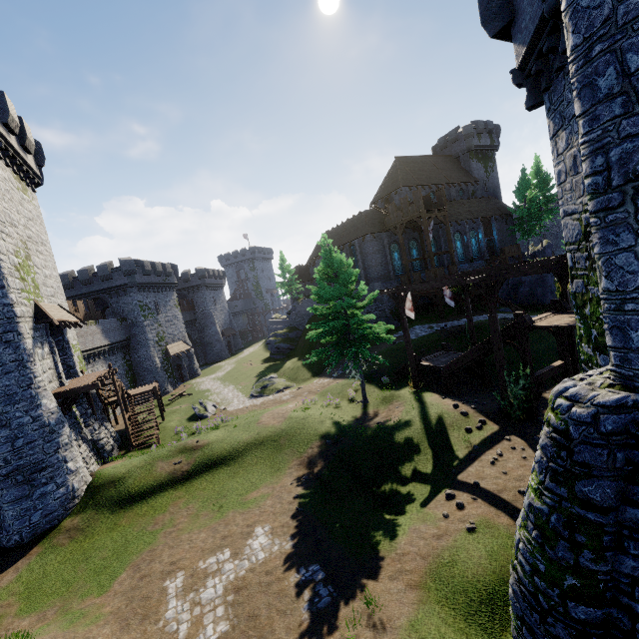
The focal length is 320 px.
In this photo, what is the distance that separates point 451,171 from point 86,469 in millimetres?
54583

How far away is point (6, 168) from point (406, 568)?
90.6 feet

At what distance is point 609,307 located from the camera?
5035 millimetres

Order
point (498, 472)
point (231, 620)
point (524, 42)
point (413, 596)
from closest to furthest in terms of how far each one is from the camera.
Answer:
point (413, 596)
point (231, 620)
point (524, 42)
point (498, 472)

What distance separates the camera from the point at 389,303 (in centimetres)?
3691

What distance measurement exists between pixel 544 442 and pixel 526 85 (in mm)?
11322

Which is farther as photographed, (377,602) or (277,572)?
(277,572)

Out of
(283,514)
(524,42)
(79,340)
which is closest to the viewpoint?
(524,42)

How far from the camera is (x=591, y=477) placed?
500 centimetres

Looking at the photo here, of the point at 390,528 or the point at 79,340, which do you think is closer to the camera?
the point at 390,528

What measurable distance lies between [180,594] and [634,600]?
36.9 feet

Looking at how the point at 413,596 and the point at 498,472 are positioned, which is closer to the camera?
the point at 413,596

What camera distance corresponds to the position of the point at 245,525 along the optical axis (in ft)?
41.3

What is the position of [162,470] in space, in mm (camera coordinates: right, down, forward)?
(-8598, 8270, 17469)

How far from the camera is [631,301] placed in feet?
15.4

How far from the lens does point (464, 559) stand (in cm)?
850

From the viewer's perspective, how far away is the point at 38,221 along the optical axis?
21.8m

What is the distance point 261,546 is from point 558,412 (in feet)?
34.6

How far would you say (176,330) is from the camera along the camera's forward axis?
1813 inches

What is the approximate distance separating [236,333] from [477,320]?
49.7 m

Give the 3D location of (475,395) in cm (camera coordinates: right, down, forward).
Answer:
(954, 467, 1952)

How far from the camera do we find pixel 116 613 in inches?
377

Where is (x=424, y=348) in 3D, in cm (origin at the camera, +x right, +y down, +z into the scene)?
(890, 249, 2698)
